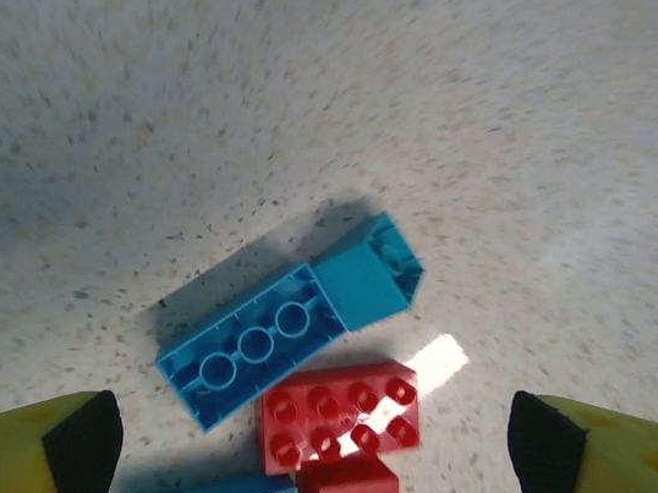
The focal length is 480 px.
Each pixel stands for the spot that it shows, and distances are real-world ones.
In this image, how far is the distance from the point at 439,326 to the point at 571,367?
3.04 inches

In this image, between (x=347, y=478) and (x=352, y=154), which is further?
(x=352, y=154)

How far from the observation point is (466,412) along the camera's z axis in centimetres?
22.1

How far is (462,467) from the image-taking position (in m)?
0.221

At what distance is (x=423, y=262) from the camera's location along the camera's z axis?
0.709 feet

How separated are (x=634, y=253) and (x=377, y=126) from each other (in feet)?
0.509

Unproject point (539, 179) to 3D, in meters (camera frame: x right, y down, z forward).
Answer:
(0.103, -0.033, 0.236)

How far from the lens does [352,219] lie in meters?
0.206

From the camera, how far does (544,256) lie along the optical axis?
0.236m

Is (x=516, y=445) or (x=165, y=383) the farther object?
(x=165, y=383)

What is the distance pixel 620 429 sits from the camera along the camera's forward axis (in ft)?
0.243

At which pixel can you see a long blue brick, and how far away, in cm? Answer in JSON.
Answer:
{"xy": [255, 348], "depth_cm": 17.4}

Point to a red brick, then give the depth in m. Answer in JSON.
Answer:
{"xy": [340, 415], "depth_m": 0.183}

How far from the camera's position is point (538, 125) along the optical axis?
0.236 metres

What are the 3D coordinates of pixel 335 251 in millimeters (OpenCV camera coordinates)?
(2, 2, 186)

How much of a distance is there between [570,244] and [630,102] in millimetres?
85

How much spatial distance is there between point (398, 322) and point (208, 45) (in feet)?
0.462

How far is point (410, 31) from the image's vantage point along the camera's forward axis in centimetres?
21.6

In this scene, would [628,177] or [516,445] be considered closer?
[516,445]
